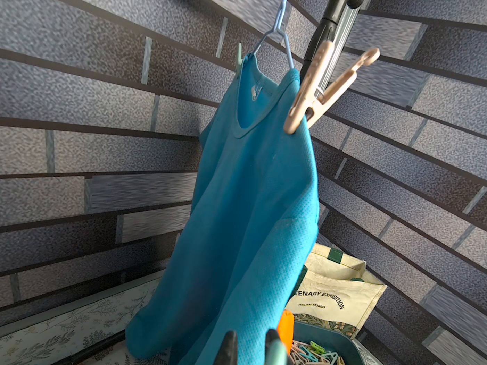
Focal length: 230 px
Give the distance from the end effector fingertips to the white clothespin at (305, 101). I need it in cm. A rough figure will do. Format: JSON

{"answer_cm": 15}

